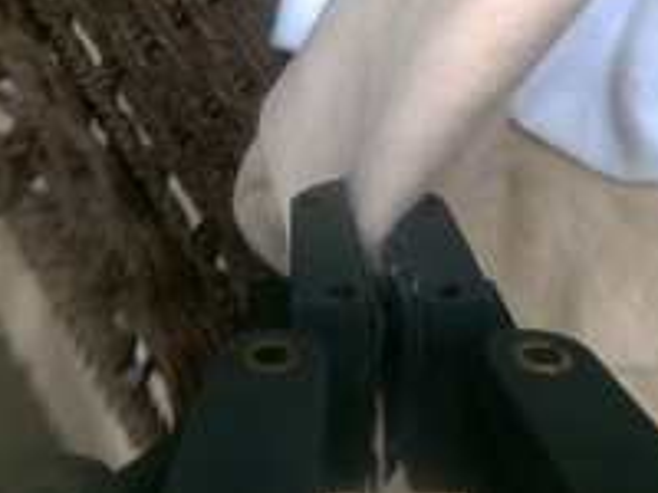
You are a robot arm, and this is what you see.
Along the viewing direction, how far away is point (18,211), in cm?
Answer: 13.5
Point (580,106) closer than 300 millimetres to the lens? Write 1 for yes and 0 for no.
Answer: 1
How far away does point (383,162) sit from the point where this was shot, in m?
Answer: 0.103
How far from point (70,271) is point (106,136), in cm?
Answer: 6.7
